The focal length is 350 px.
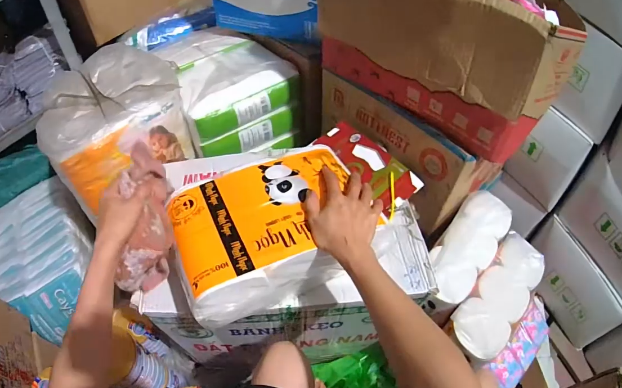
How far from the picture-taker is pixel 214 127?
76.6 cm

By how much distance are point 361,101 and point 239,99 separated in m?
0.27

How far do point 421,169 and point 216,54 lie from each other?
591mm

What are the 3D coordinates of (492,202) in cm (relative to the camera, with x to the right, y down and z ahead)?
(42.9, 0.8, 73.6)

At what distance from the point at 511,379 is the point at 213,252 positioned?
755mm

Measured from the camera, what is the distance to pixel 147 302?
0.49m

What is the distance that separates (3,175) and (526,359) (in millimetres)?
1747

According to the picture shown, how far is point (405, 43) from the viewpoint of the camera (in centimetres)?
52.0

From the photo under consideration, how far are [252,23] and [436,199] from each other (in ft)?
2.08

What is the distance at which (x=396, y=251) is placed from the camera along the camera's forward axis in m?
0.57

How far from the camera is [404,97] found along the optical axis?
616 millimetres

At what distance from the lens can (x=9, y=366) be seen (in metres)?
0.47

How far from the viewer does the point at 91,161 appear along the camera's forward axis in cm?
58.6

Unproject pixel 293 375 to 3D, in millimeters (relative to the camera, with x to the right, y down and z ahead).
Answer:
(-18, 262, 455)

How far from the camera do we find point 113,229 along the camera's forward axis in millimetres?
371

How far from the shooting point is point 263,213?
468 mm

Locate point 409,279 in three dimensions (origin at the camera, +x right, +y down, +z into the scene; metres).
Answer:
(0.163, 0.132, 0.536)

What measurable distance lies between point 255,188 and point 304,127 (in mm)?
604
